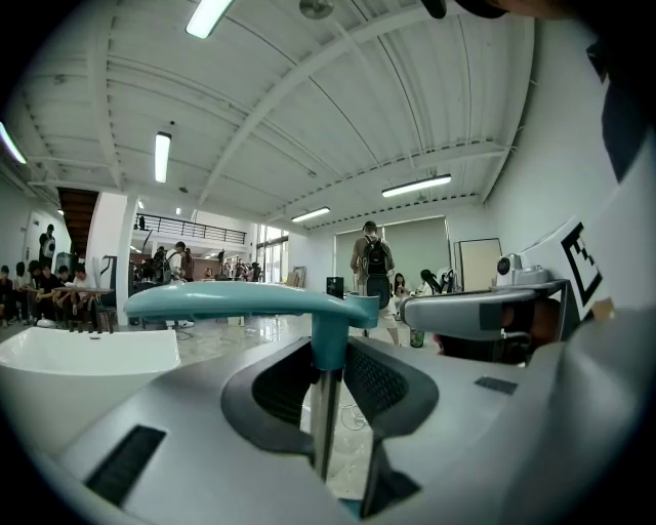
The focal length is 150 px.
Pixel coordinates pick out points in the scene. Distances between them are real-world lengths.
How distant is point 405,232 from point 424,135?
283.1 cm

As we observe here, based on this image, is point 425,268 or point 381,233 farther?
point 381,233

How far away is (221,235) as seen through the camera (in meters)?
7.005

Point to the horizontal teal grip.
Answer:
(236, 298)

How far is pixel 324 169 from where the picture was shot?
249.9cm

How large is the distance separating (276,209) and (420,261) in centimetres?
423.5

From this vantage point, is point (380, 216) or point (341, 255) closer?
point (380, 216)

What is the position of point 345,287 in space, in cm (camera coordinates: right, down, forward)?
(60.8, 85.9, 503.5)

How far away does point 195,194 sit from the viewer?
274.2 cm

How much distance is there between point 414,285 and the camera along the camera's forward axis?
152.16 inches

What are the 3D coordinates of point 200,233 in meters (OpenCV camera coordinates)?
(-6.300, -1.411, 6.356)

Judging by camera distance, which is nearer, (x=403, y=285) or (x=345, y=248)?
(x=403, y=285)

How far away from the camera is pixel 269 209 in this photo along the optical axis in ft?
13.286

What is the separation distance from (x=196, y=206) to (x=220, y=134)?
7.306ft

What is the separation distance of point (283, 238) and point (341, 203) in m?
3.300

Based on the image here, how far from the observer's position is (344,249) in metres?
5.142

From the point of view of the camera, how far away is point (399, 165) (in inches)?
86.05

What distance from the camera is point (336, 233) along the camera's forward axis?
5.265 metres
